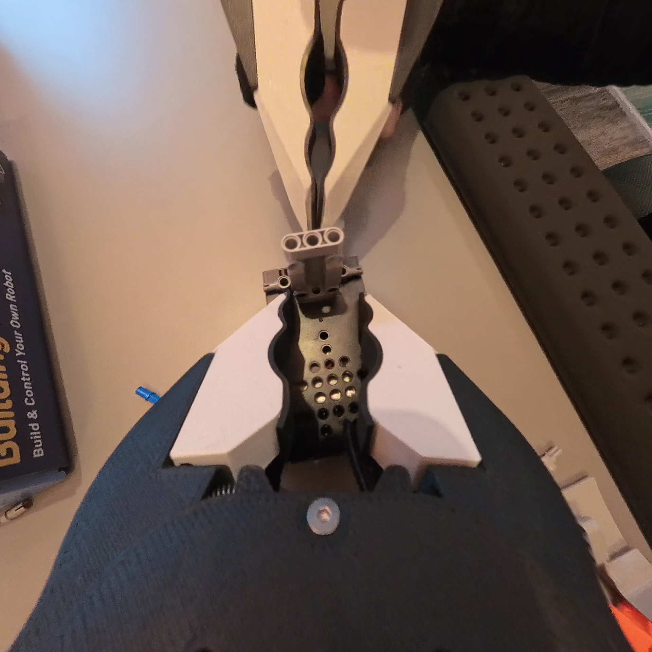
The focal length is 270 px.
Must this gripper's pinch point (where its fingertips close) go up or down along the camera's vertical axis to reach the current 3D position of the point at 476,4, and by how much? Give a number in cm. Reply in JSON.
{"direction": "up", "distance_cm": 19.9}

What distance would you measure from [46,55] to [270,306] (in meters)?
0.313

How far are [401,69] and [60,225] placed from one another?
227 millimetres

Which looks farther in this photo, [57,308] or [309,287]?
[57,308]

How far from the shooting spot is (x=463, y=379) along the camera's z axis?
8.3 cm

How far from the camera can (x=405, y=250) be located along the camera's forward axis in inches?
7.65

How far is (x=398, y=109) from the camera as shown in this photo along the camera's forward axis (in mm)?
174

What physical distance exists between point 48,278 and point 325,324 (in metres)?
0.184

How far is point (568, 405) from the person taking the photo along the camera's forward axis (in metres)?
0.171

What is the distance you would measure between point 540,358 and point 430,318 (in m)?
0.075

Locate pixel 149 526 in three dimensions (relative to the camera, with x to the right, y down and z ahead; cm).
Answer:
(-3.3, 3.7, 5.1)

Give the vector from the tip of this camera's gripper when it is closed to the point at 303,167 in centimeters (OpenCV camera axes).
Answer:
(-1.0, -5.5, -2.9)

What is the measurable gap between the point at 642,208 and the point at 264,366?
47.5 cm

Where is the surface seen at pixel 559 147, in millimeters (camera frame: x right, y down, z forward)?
(173, -132, 202)

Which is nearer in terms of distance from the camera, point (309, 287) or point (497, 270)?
point (309, 287)

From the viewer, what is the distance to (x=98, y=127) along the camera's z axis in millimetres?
209

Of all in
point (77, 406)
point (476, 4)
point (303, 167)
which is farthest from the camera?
point (476, 4)

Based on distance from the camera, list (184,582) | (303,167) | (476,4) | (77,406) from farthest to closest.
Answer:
(476,4) → (77,406) → (303,167) → (184,582)

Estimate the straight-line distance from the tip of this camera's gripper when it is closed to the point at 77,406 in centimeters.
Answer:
15.5

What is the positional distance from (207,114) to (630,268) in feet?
1.050

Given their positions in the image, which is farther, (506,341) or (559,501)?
(506,341)

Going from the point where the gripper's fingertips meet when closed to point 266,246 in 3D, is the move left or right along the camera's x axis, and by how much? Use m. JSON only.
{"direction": "left", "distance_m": 0.041}

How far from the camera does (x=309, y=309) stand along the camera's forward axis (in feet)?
0.474

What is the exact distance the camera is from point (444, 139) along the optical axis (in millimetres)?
208

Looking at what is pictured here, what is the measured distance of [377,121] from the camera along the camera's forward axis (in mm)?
118

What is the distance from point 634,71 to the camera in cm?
21.5

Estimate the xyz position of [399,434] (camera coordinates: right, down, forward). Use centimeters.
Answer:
(1.8, 2.7, 6.7)
